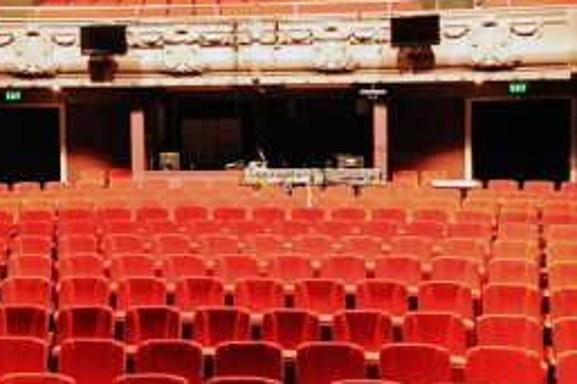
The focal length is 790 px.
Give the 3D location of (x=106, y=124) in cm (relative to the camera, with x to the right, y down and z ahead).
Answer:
(-335, -124, 1424)

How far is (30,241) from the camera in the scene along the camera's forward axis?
7.76m

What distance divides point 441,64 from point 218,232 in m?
5.37

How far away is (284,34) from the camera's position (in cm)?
1232

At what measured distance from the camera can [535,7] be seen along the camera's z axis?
39.0ft

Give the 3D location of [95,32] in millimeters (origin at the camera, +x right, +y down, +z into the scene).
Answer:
(-2985, -2463, 11839)

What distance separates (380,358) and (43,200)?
6798 millimetres

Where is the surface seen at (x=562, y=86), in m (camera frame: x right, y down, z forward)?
(4.42, -1.74, 13.25)

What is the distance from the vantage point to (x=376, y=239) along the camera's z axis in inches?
308

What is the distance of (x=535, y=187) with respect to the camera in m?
12.5

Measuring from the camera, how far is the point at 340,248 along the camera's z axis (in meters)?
7.81

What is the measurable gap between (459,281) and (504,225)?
233 centimetres

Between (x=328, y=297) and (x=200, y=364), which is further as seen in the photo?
(x=328, y=297)

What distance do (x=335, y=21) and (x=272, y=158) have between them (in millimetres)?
4218

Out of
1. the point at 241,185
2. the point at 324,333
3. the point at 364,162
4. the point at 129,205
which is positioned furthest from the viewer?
the point at 364,162

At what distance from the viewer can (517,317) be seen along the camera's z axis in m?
5.30

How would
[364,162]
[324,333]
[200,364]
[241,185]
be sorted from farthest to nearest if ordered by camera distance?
1. [364,162]
2. [241,185]
3. [324,333]
4. [200,364]

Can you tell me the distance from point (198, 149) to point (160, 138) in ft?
5.40

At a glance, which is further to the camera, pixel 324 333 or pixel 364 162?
pixel 364 162

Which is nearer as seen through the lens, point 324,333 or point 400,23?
point 324,333

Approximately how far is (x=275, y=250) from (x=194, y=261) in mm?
995

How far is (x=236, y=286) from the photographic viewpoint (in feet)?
20.7

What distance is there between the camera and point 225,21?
12.3m
